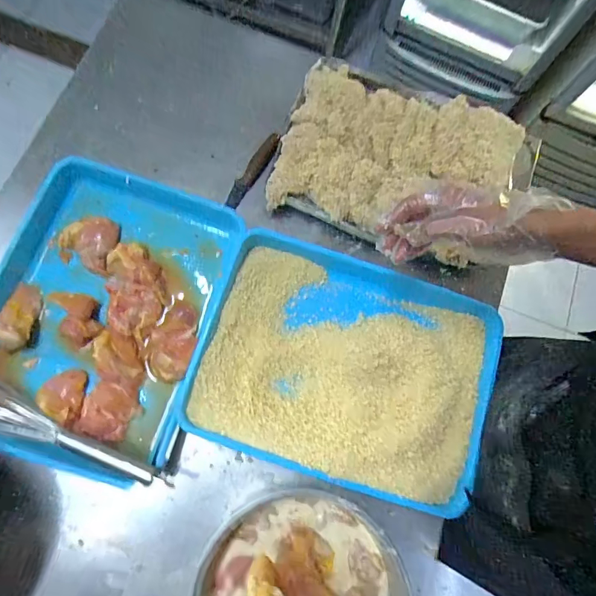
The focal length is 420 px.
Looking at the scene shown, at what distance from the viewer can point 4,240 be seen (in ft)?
2.065

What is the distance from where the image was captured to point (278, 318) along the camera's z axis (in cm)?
62.9

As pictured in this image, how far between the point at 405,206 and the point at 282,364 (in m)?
0.280

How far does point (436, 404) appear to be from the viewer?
0.602 metres

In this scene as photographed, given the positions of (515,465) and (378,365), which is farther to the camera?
(378,365)

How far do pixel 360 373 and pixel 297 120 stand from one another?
16.37 inches

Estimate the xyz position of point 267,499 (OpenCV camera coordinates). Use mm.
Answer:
(-43, 281, 574)

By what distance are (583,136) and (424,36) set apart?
68.3 centimetres

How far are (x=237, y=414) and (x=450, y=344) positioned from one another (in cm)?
33.2

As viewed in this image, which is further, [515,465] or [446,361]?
[446,361]

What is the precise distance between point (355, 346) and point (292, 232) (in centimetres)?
22.2

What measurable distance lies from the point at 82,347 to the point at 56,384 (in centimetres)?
6.2

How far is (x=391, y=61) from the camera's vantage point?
1.584 meters

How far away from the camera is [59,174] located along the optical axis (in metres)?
0.609

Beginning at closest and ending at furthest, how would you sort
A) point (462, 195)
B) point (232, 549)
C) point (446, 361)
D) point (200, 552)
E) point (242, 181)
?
point (462, 195), point (232, 549), point (200, 552), point (446, 361), point (242, 181)

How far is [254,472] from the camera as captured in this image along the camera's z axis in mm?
581

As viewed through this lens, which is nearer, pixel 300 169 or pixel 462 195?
pixel 462 195

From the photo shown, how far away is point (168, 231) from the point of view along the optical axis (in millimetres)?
661

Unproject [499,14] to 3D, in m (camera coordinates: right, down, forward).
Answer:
(0.692, -0.974, 1.493)

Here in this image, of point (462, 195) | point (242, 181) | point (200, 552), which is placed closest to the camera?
point (462, 195)

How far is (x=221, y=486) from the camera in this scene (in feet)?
1.888

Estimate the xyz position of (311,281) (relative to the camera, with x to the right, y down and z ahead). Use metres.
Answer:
(0.020, -0.025, 0.646)

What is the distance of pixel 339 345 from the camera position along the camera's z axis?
618 millimetres
